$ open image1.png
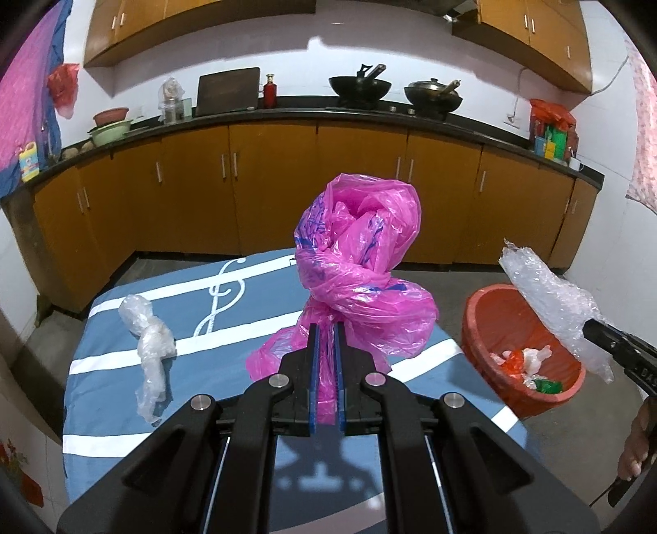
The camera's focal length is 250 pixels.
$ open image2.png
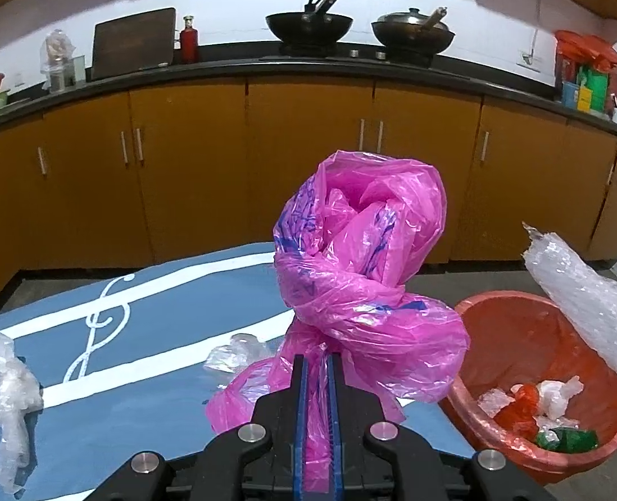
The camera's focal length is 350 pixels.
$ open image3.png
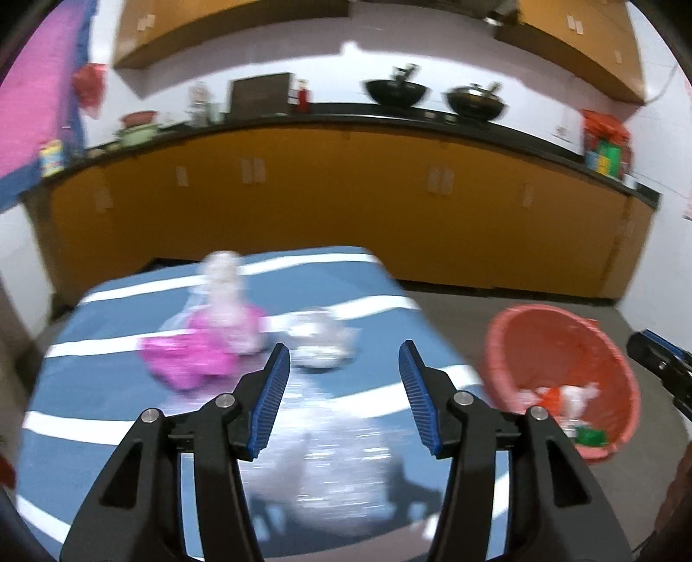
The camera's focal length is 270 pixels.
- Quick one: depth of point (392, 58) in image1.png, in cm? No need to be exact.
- Somewhere near 112 cm.
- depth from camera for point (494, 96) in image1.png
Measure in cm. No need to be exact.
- Depth: 117 cm.
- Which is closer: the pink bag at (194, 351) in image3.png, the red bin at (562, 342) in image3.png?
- The pink bag, I think.
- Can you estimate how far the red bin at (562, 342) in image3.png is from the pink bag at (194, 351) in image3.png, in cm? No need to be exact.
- Estimated: 53 cm.
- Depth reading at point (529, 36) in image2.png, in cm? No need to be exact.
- The camera is 129 cm from point (529, 36) in image2.png.
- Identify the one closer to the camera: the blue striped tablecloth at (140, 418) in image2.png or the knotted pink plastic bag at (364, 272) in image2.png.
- The knotted pink plastic bag, by the look of it.
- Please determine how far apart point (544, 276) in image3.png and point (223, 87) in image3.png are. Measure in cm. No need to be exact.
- Roughly 220 cm in a straight line.
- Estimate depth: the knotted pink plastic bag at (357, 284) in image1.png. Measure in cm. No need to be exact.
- The depth is 11 cm.
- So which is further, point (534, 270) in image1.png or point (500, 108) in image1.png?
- My answer is point (500, 108) in image1.png.
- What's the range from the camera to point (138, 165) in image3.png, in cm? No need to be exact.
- Maybe 103 cm.
